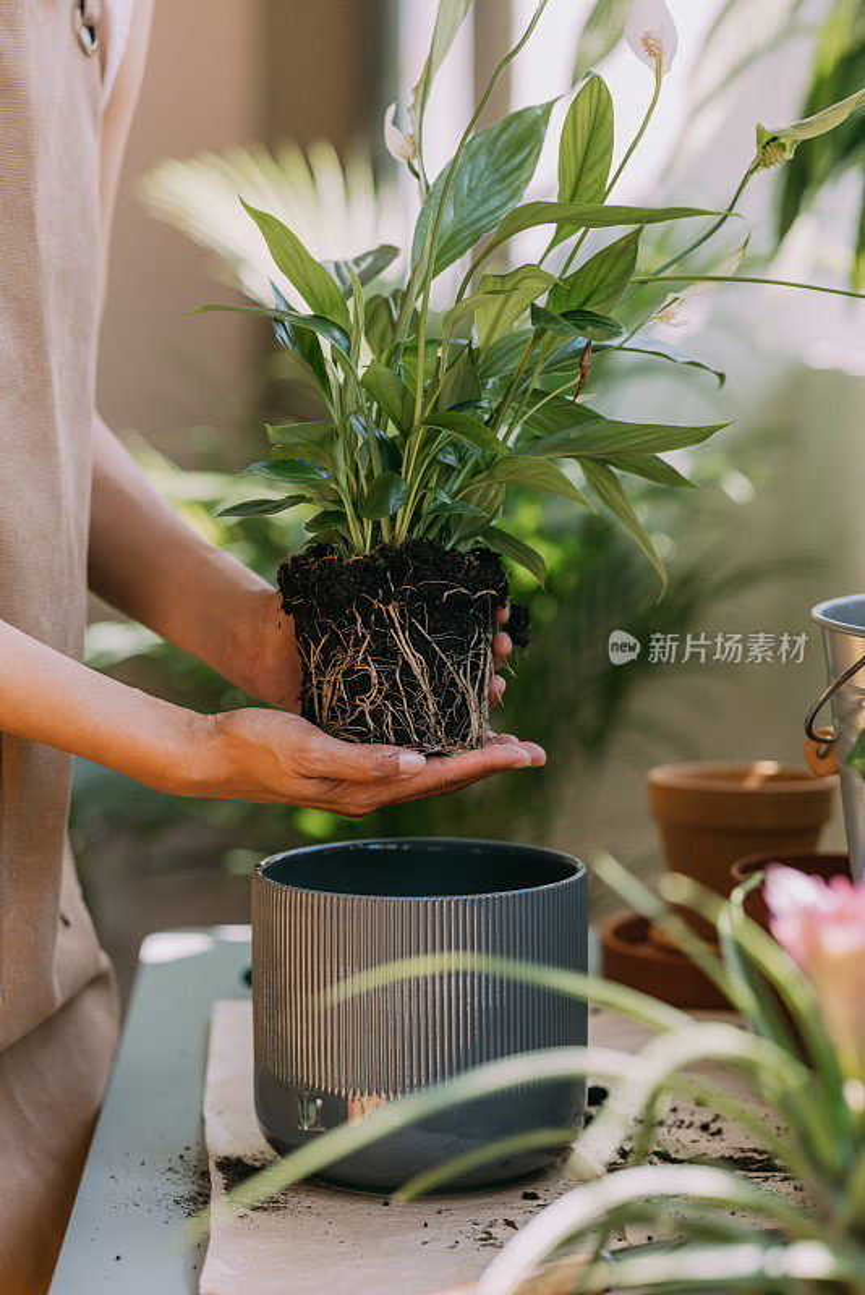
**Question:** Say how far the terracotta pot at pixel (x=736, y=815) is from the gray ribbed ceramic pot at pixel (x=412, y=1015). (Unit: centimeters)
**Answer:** 40

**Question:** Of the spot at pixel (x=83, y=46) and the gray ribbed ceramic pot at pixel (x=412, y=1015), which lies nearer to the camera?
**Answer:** gray ribbed ceramic pot at pixel (x=412, y=1015)

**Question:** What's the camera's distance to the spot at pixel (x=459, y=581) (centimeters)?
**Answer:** 109

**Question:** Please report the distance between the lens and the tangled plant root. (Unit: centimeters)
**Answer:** 109

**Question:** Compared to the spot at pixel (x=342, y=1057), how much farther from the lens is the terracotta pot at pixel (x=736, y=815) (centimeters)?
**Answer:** 33

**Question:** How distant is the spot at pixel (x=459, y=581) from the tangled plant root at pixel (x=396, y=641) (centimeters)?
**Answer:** 5

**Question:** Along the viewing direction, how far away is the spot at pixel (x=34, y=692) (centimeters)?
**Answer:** 105

